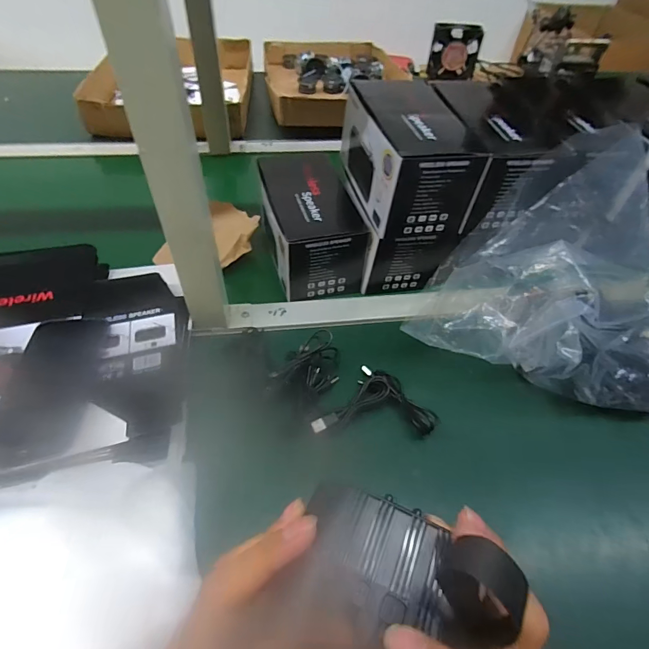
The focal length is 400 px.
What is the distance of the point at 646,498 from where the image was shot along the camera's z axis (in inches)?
15.65

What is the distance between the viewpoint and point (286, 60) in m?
1.134

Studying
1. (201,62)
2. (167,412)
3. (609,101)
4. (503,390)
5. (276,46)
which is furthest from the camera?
(276,46)

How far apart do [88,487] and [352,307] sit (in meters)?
0.338

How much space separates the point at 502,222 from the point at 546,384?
198 millimetres

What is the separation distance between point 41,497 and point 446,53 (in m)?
1.286

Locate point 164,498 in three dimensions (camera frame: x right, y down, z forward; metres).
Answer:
(-0.136, 0.147, 0.344)

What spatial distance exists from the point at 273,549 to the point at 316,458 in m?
0.216

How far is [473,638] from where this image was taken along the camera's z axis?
160 mm

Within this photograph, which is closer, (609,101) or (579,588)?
(579,588)

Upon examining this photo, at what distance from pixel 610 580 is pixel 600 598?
17 millimetres

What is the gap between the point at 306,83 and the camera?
3.298 feet

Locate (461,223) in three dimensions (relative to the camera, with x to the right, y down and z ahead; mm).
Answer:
(167, -123, 494)

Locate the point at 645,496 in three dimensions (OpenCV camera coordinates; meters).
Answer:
(0.316, 0.169, 0.398)

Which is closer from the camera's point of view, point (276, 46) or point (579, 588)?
point (579, 588)

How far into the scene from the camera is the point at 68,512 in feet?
1.074

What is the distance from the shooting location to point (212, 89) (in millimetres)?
707

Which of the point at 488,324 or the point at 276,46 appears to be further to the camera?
the point at 276,46

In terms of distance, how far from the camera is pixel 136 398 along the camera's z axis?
38.0 centimetres

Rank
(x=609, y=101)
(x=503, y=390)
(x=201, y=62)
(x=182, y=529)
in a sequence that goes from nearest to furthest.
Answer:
(x=182, y=529)
(x=503, y=390)
(x=201, y=62)
(x=609, y=101)

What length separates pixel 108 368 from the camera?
40.4cm

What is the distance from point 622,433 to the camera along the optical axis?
0.441 meters

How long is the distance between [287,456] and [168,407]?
123 mm
